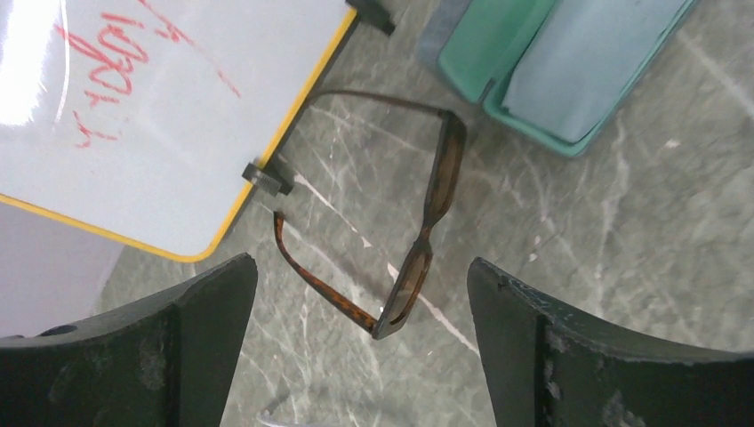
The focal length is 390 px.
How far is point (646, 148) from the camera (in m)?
0.206
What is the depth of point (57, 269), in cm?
42.2
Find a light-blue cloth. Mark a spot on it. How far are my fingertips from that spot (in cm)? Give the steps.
Where the fingertips would meet: pixel (360, 261), depth ≈ 14.9 cm
Light-blue cloth: pixel (597, 37), depth ≈ 21.2 cm
Ahead = object depth - fingertip depth = 21.2 - 14.9 = 6.3 cm
Right of the fingertips ≈ 13.0 cm
Down from the fingertips ≈ -11.7 cm
Straight-line distance = √(ahead² + right² + down²) = √(6.3² + 13.0² + (-11.7)²) = 18.6 cm
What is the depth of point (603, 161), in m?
0.216
